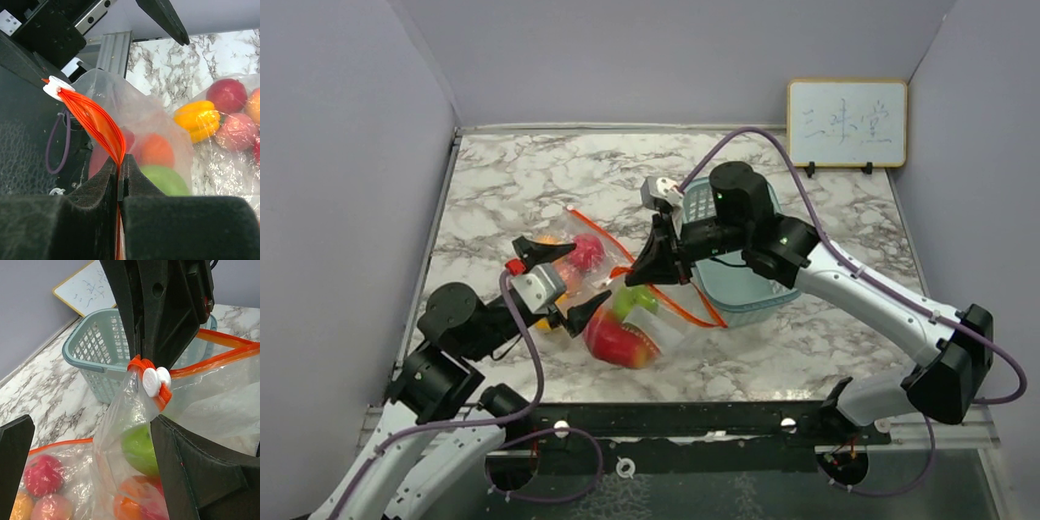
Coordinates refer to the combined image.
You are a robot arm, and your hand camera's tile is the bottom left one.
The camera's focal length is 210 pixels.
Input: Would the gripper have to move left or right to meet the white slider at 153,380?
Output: right
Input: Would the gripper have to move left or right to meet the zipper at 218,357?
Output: right
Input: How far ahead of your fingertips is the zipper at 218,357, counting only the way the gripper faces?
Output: 0.058 metres
